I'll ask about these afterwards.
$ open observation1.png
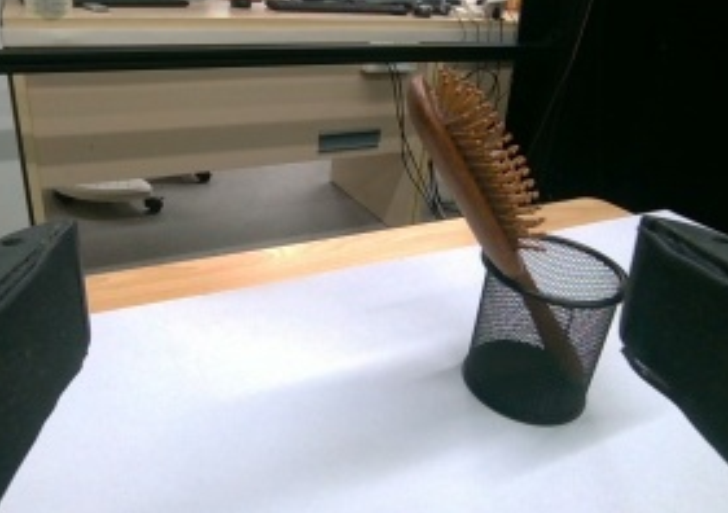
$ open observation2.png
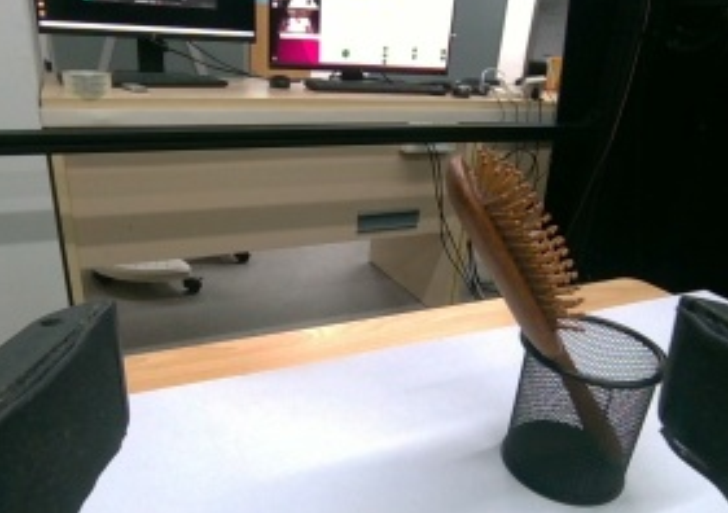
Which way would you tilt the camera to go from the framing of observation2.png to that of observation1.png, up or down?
down
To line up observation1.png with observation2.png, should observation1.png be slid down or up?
down
